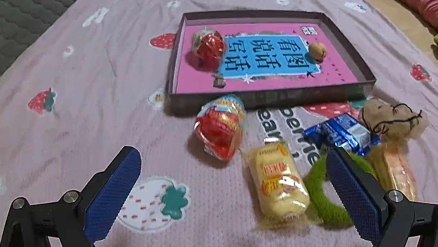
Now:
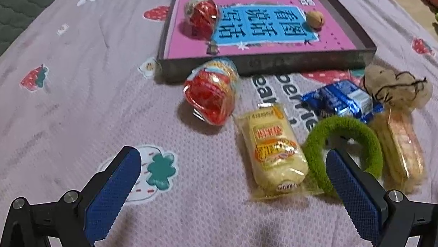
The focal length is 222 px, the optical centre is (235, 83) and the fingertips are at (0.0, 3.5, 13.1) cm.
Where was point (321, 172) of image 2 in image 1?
[321, 203]
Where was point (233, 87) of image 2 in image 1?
[241, 125]
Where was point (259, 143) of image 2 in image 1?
[266, 178]
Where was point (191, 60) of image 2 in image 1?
[200, 95]
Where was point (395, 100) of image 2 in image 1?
[391, 132]
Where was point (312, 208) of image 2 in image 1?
[312, 234]
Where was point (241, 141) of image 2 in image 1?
[248, 174]
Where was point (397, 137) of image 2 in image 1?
[392, 169]
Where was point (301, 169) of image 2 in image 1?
[303, 201]
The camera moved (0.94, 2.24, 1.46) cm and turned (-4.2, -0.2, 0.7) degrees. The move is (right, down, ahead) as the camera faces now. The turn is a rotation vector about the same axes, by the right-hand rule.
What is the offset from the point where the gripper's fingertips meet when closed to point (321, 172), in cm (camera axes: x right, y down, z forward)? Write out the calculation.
Same point in image 1: (321, 203)
Lens distortion: too large to triangulate
Depth ~ 16.0 cm
Right of the camera ~ 7.0 cm
Down from the camera ~ 7.2 cm
From the fingertips = (right, down, depth) - fingertips = (7.0, 7.2, 16.0) - (0.0, 3.5, 13.1) = (7.0, 3.7, 2.9) cm
Is that point where the fingertips would close? no
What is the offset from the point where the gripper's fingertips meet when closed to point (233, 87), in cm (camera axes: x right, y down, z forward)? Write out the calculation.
Same point in image 1: (241, 125)
Lens distortion: small
Without the rotation = (241, 125) rotated by (4.2, 0.2, -0.7) degrees = (242, 108)
Parallax in y = 108 - 87 = 21 px
Pixels from centre = 108 - 83 = 25 px
Depth = (focal length * move down - pixels from centre * move ahead) / parallax = (222 * 2.24 - 25 * 1.46) / 21 = (497.28 - 36.5) / 21 = 460.78 / 21 = 21.9 cm
Right of the camera = (x - centre x) * depth / focal length = (233 - 235) * 21.9 / 222 = -0.2 cm
Down from the camera = (y - centre y) * depth / focal length = (87 - 83) * 21.9 / 222 = 0.4 cm
From the fingertips = (right, down, depth) - fingertips = (-0.2, 0.4, 21.9) - (0.0, 3.5, 13.1) = (-0.2, -3.1, 8.8) cm
Is that point where the fingertips would close? no
